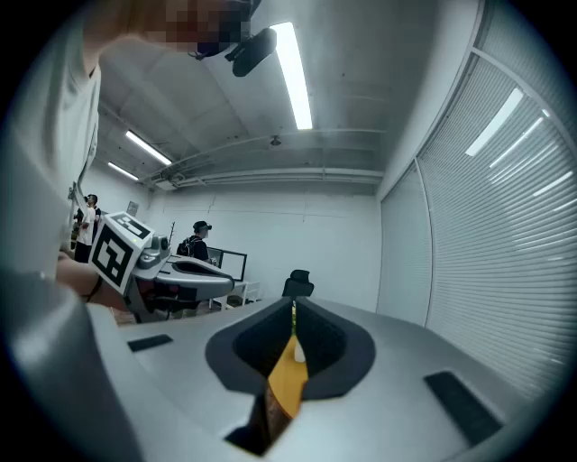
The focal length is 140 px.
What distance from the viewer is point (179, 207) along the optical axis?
3.485 metres

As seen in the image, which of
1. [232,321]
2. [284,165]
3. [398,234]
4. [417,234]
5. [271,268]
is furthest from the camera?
[284,165]

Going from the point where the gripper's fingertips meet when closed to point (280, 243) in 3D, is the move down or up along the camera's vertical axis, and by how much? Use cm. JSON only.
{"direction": "down", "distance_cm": 21.7}

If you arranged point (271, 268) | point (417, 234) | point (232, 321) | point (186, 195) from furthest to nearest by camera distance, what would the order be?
point (186, 195), point (271, 268), point (417, 234), point (232, 321)

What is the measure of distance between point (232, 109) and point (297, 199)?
2219mm

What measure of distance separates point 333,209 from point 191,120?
3580mm

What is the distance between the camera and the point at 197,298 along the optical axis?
0.144 metres

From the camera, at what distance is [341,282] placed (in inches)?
81.88

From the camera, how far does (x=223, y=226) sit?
292.2 cm

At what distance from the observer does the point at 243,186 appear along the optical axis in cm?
312.1

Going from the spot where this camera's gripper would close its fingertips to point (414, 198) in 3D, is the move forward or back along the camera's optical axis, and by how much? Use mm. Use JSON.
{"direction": "forward", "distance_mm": 989}

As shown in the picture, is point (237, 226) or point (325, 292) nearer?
point (325, 292)

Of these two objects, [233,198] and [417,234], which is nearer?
[417,234]

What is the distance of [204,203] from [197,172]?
3.092 ft

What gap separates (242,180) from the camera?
2679mm

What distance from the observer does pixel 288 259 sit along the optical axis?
7.896ft

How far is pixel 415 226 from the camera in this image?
1.074 metres

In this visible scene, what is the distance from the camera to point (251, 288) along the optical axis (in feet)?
6.130

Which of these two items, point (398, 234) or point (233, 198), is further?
point (233, 198)

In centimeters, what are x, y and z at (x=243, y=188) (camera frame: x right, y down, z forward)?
(-118.7, -98.1, 310.7)

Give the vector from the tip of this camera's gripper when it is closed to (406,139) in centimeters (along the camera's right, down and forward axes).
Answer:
(130.7, -108.1, 101.5)

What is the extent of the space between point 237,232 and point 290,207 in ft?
4.098

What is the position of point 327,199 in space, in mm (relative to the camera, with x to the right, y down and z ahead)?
(671, -559, 2559)

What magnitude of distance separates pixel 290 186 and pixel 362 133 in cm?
177.4

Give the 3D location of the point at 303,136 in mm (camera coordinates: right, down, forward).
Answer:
(200, -1786, 2343)

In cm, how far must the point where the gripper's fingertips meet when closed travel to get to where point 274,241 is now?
247.8

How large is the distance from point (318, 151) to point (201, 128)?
2.677m
